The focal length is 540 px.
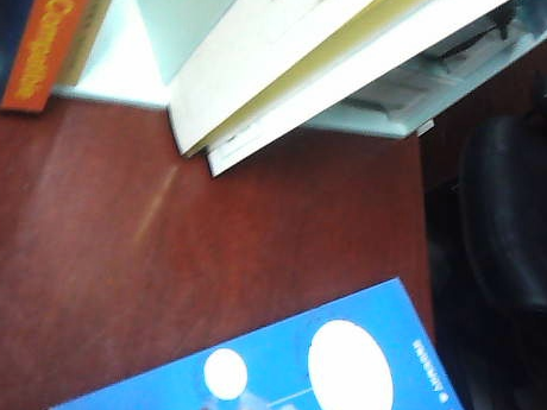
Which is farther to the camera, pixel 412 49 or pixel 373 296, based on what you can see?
pixel 373 296

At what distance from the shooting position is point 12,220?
0.25 metres

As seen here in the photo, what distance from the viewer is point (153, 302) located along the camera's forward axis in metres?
0.27

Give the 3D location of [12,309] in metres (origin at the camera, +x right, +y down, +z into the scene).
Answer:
(-0.111, 0.044, 0.230)

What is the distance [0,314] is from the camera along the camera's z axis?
0.743 ft

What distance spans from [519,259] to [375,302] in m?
0.65

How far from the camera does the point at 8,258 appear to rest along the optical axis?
0.785 feet

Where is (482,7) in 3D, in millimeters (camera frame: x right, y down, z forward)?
(82, -78, 215)

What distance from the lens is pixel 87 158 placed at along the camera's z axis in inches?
11.27

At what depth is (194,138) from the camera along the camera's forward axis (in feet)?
1.00

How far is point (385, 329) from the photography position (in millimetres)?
332

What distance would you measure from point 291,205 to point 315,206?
0.02 m

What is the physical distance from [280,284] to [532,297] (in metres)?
0.70

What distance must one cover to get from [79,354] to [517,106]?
1043mm

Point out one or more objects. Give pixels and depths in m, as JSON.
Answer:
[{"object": "dark red tabletop", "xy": [65, 272], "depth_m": 0.250}]

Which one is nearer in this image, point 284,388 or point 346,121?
point 284,388

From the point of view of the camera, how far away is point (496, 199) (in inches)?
37.15
